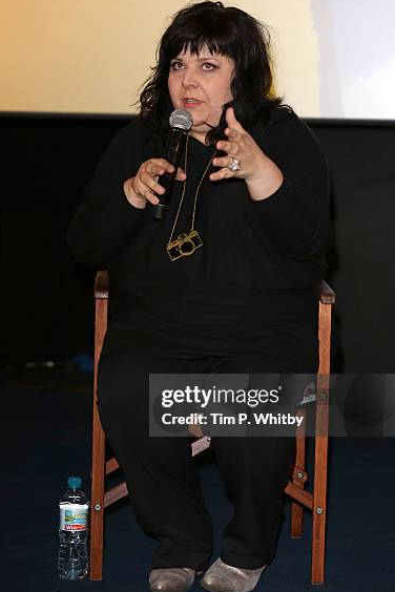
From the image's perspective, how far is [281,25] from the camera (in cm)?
713

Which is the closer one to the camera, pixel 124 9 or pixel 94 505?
pixel 94 505

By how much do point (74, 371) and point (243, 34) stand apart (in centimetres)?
394

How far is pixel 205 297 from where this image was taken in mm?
4902

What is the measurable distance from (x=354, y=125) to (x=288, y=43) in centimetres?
49

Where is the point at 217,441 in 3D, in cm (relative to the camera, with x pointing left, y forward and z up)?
(-4, 473, -32)

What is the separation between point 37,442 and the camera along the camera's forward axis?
714 centimetres

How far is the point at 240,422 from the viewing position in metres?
4.70

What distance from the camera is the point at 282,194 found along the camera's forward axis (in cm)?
463

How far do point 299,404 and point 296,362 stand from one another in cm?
9

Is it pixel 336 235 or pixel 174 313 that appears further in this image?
pixel 336 235

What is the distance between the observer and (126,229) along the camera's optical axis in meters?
4.86

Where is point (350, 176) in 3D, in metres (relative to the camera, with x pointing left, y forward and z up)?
(-0.56, 8.02, 0.44)

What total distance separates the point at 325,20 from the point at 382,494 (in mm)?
1738

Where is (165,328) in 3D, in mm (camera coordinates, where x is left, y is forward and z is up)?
(72, 4898, -72)

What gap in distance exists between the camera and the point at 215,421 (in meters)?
4.72

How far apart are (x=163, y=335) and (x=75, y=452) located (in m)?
2.13

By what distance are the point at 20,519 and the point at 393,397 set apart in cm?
283

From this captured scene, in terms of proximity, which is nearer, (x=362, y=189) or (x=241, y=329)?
(x=241, y=329)

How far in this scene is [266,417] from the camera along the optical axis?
4711mm

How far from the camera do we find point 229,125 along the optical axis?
14.8ft
